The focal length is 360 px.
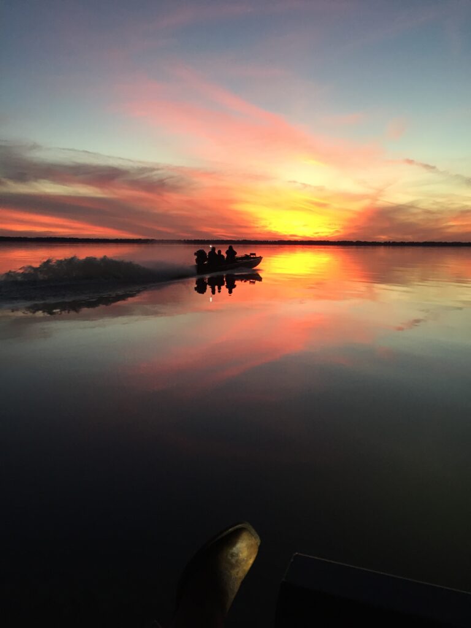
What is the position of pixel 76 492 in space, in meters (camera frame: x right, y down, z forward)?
(-1.92, 2.15, 4.40)

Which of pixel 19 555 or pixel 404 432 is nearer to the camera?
pixel 19 555

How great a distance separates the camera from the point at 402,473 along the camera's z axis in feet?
15.9

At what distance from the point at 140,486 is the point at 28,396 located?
4057 millimetres

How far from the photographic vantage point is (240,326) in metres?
13.9

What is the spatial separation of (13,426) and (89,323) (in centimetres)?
817

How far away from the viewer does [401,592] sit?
146cm

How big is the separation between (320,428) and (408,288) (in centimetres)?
2262

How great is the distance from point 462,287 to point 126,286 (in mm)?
24144

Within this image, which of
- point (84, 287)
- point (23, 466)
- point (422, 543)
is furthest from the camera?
point (84, 287)

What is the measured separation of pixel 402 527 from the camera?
3.89 metres

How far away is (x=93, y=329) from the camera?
12914 millimetres

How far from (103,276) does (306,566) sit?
99.6 ft

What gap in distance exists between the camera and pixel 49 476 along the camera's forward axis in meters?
4.70

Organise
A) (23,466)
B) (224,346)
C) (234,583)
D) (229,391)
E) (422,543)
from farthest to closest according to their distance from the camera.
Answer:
(224,346), (229,391), (23,466), (422,543), (234,583)

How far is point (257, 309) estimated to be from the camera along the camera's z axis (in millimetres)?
17531

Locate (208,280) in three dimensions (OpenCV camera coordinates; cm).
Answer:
(-252, -308, 3359)

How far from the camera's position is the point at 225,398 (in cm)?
734

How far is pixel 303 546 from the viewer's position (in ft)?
11.9

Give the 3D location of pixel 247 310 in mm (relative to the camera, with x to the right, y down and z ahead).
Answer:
(564, -159, 17156)

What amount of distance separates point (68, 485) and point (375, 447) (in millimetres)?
4271

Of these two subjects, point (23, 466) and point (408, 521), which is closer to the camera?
point (408, 521)

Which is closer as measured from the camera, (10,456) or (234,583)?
(234,583)
